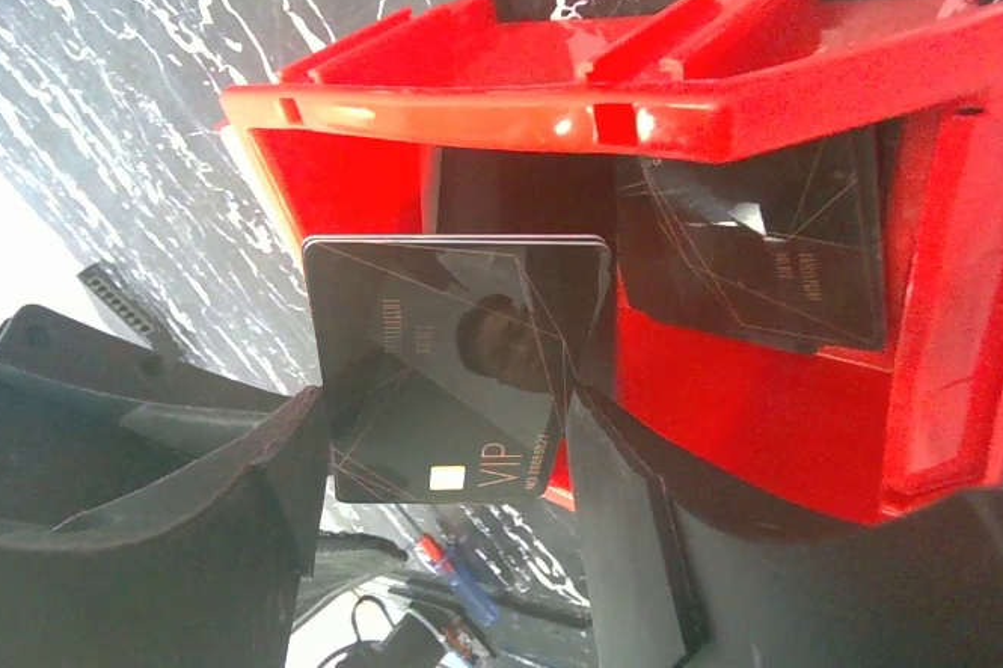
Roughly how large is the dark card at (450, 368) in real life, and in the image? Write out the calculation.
Actual size ≈ 5.2 cm
Edge pixels: (322, 368), (573, 368)
Apparent size = 573 - 322 = 251 px
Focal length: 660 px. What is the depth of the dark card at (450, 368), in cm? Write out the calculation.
Depth = focal length · actual size / apparent size = 660 · 5.2 / 251 = 13.7 cm
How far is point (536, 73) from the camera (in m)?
0.154
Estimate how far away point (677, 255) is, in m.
0.199
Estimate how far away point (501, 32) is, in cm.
18.7
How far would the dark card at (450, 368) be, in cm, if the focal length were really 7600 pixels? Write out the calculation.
Depth = focal length · actual size / apparent size = 7600 · 5.2 / 251 = 157.5 cm
